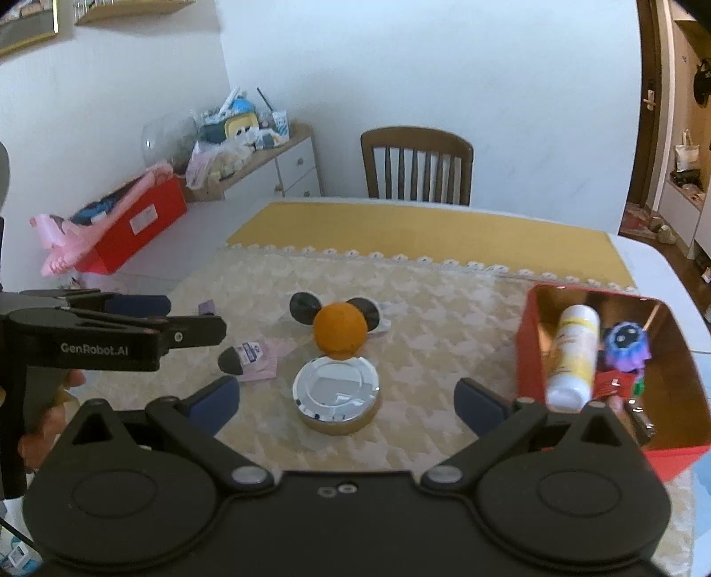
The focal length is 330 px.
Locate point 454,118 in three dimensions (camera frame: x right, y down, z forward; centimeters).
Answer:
(37.5, -65.1, 98.9)

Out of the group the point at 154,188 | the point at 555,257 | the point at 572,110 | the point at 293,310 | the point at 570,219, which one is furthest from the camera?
the point at 570,219

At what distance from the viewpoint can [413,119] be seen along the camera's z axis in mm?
1041

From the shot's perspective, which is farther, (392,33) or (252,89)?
(252,89)

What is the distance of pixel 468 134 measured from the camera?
1.011 meters

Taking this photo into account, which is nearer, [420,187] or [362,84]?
[362,84]

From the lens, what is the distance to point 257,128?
3.367 ft

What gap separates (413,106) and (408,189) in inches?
12.80

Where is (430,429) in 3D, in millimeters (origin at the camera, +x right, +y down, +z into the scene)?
(70, 106, 257)

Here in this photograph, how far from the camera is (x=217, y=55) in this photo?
990 mm

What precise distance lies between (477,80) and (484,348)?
101.7 centimetres

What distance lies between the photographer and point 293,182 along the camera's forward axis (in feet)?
3.637

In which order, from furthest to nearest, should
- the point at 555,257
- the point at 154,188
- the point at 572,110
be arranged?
the point at 572,110 > the point at 154,188 > the point at 555,257

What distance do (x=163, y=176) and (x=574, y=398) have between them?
0.834 meters

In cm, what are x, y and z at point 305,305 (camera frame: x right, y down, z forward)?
(-4.7, 0.2, 36.1)

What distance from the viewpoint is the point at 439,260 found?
0.435 m

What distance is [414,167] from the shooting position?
1.121 meters

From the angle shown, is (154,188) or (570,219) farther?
(570,219)

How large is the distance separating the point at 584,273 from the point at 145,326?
0.495 metres

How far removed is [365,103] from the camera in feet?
3.453

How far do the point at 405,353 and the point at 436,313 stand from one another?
6.9 centimetres

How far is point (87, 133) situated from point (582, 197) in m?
1.642

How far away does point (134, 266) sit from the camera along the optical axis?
1.879 ft
